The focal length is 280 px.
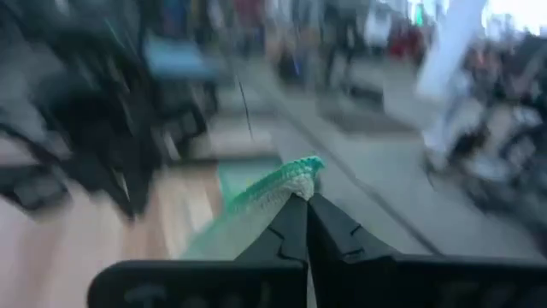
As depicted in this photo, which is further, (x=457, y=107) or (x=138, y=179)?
(x=457, y=107)

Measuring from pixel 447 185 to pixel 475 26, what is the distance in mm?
2444

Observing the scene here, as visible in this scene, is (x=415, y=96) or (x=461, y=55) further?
(x=415, y=96)

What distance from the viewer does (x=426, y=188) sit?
8.957 feet

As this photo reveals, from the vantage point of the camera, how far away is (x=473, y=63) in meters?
3.30

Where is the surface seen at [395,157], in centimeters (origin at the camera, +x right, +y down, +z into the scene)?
(138.5, 1.3, 317.5)

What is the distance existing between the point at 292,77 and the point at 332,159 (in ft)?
7.94

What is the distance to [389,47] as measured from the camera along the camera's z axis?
4.76m

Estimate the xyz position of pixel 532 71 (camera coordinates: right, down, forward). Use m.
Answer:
(2.356, -0.777, 2.512)

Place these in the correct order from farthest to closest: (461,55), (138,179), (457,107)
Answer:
1. (461,55)
2. (457,107)
3. (138,179)

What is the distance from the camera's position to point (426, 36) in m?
4.56

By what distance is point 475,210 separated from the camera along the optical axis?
100.08 inches

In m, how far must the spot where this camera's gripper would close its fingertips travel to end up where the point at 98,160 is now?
0.20

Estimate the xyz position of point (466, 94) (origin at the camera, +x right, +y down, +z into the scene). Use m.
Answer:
(2.341, -0.758, 3.361)

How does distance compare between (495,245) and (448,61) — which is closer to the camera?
(495,245)

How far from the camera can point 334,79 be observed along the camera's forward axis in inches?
196.60

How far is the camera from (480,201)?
8.777 ft

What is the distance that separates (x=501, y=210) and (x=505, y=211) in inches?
1.80

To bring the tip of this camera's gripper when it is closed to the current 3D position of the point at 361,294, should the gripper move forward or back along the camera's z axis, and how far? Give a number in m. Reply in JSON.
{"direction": "back", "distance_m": 0.058}

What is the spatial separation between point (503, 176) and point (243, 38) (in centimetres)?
402.5

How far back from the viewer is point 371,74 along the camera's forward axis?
4967 millimetres

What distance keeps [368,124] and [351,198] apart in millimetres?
1778

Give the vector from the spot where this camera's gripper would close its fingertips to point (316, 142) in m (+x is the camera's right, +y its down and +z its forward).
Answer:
(0.465, -0.179, 3.029)

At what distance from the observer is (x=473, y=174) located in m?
2.95

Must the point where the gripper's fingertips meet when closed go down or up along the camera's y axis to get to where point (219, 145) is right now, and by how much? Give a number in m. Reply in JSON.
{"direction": "up", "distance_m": 0.050}

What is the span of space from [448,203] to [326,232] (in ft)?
9.83

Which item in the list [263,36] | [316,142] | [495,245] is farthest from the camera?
[263,36]
